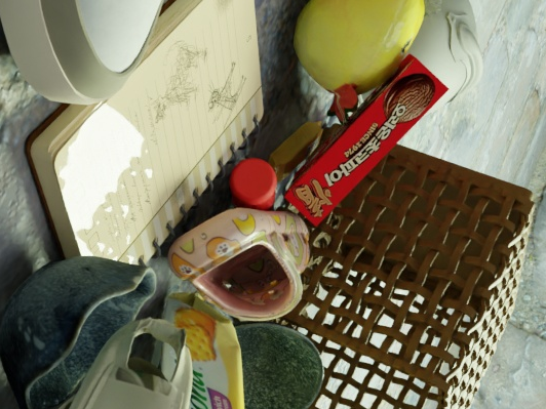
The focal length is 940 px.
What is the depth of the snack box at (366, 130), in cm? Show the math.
Edge pixels: (430, 71), (296, 210)
Real size parallel to the image plane ~ 16.7 cm
Size in pixels = sqrt((430 - 296)**2 + (210 - 71)**2) = 193 px
Depth = focal length * real size / size in pixels = 940 * 16.7 / 193 = 81.3 cm
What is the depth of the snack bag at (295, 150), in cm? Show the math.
Edge pixels: (322, 122), (274, 170)
Real size parallel to the image plane ~ 6.3 cm
Size in pixels = sqrt((322 - 274)**2 + (170 - 122)**2) = 68 px
Depth = focal length * real size / size in pixels = 940 * 6.3 / 68 = 87.1 cm
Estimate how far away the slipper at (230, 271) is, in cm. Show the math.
Edge pixels: (168, 258), (309, 258)
Real size parallel to the image plane ~ 11.3 cm
Size in pixels = 309 - 168 = 141 px
Depth = focal length * real size / size in pixels = 940 * 11.3 / 141 = 75.3 cm
